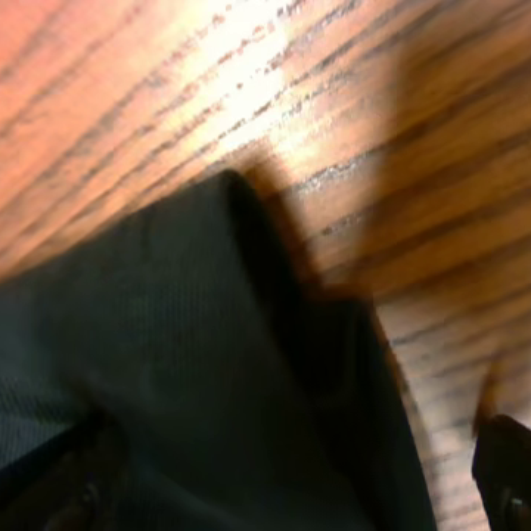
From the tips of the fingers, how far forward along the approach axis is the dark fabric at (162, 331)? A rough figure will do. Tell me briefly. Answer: About 9mm, forward only.
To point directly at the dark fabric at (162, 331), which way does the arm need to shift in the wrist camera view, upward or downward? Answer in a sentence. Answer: It's up.
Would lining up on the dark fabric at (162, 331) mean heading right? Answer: no
